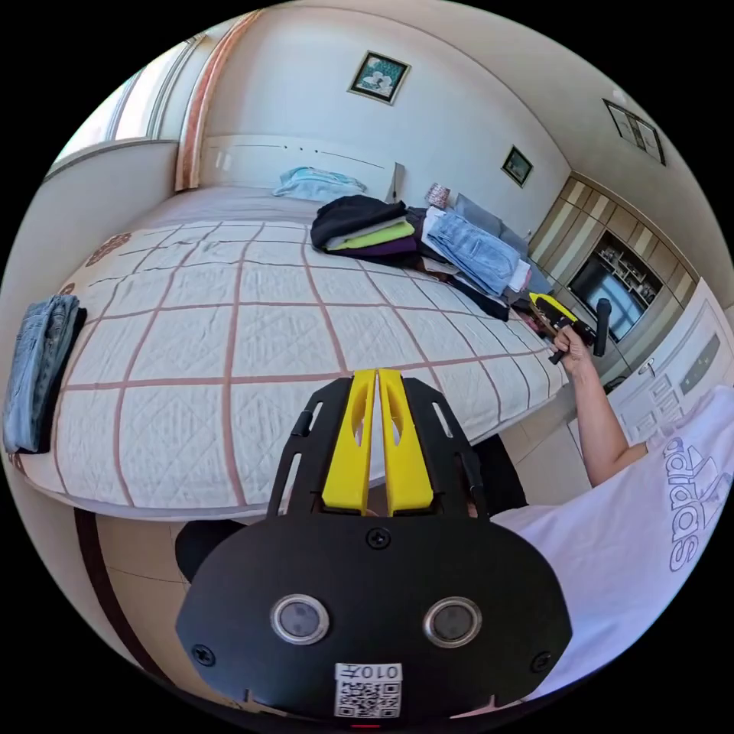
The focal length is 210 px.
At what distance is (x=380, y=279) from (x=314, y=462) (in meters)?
0.658

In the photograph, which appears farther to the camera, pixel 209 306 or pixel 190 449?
pixel 209 306

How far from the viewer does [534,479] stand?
1115 millimetres

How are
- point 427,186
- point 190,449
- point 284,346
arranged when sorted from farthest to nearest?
1. point 427,186
2. point 284,346
3. point 190,449

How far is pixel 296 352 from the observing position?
13.92 inches

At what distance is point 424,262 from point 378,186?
1.774 metres

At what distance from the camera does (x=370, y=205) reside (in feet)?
2.077

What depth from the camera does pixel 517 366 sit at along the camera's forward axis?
0.590 m

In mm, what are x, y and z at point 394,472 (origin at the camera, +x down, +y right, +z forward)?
(35, 9, 70)

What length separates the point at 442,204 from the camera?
1.910m

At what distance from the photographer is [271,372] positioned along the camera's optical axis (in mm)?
313

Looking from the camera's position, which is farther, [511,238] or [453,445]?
[511,238]

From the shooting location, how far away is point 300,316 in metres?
0.412

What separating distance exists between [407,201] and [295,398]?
8.727 ft

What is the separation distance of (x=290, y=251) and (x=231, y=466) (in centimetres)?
63.8

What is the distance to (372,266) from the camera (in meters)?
0.696

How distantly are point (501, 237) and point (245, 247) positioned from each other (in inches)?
127.52

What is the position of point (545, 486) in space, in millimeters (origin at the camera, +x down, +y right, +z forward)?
(822, 1288, 1108)

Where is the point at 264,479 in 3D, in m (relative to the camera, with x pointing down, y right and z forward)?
(0.138, -0.139, 0.242)

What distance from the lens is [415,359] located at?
0.442 metres

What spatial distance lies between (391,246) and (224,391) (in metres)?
0.691

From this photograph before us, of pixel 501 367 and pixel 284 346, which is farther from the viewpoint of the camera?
pixel 501 367

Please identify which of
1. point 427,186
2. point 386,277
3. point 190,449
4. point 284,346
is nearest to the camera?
point 190,449
